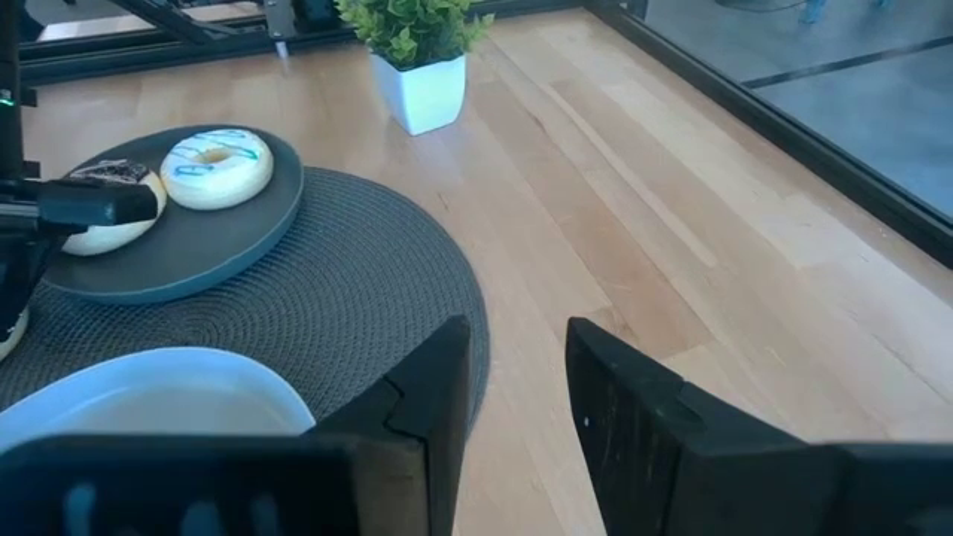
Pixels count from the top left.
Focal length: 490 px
1. what's the side-to-side gap from the fingers to the white-iced donut @ (216, 164)
left 21 cm
2. How much reach is still needed along the approach axis to get level with the white-iced donut @ (216, 164)?
28 cm
